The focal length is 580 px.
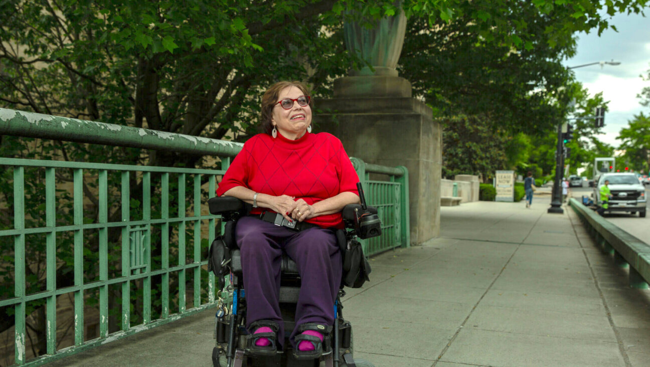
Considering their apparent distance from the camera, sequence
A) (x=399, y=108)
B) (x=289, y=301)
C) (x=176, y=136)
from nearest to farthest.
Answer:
(x=289, y=301) → (x=176, y=136) → (x=399, y=108)

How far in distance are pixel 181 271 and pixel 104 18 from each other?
5.20m

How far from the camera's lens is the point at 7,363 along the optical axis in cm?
912

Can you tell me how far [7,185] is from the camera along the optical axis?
19.8ft

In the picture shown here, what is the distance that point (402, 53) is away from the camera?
15.0m

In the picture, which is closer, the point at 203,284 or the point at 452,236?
the point at 203,284

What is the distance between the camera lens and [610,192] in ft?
75.9

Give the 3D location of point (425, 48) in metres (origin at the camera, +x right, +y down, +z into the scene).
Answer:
(2.58, -3.46, 14.99)

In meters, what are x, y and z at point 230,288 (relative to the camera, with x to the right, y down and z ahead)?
(-0.48, 0.54, 2.99)

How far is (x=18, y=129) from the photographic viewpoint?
2.96 metres

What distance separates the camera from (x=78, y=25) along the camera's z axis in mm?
7602

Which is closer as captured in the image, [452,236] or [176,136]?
[176,136]

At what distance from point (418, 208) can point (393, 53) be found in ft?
9.12

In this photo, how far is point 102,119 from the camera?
25.9ft

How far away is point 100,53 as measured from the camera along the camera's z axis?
7180 mm

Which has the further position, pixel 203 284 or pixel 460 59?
pixel 460 59

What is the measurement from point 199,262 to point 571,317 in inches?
123

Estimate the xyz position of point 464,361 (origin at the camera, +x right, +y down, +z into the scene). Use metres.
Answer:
(0.87, 1.11, 3.65)

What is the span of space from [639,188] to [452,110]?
10.2 meters

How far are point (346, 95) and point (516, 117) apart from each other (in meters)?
8.38

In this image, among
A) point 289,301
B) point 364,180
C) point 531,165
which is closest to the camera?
point 289,301

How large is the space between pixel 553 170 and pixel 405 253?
5913 cm

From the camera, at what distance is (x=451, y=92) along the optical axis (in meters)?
16.3
